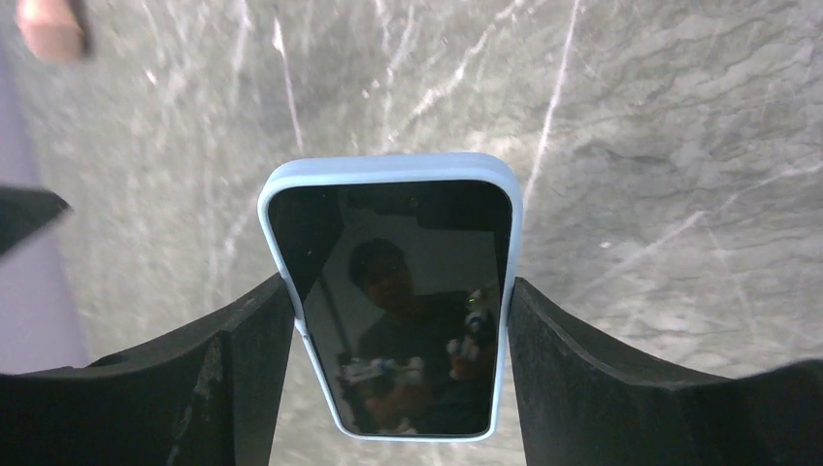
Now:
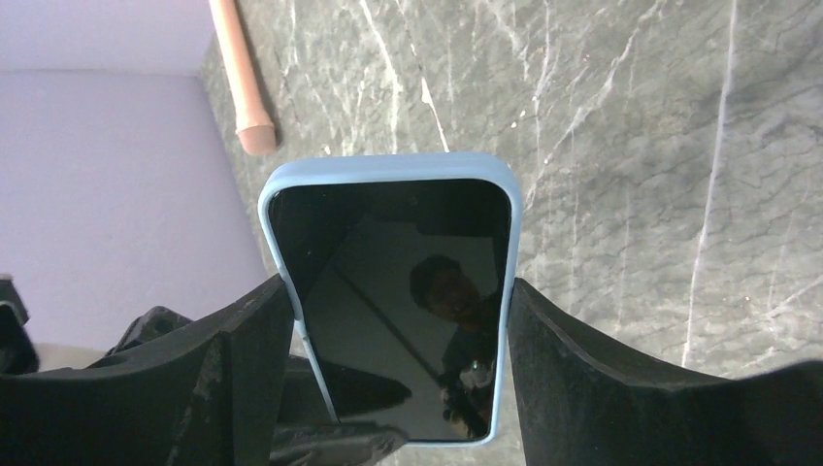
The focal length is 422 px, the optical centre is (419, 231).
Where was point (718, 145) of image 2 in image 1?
[540, 152]
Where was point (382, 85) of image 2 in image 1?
[229, 16]
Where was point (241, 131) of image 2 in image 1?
[30, 26]
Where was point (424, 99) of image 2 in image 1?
[275, 44]
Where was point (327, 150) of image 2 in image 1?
[151, 78]
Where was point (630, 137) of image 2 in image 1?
[470, 129]
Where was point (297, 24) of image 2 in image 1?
out of view
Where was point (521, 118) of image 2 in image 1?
[373, 89]
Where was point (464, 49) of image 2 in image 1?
[326, 0]
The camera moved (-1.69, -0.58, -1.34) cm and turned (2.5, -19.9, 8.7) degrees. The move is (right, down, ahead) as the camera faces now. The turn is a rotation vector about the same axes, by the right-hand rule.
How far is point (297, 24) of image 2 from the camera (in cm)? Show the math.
Match in image 1: out of view, so can't triangulate
Estimated depth ~ 47.2 cm
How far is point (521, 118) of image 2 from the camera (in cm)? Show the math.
Match in image 1: (373, 89)
Lens distortion: small
Corrected for the turn = (373, 89) rotated by (-2.5, 19.9, -8.7) degrees = (501, 105)
Parallax in x = 501 - 521 = -20 px
Pixels from centre = 501 - 419 = 82 px
Depth = (focal length * move right - pixels from centre * move ahead) / parallax = (422 * (-1.69) - 82 * (-1.34)) / (-20) = (-713.18 - (-109.88)) / (-20) = -603.3 / (-20) = 30.2 cm
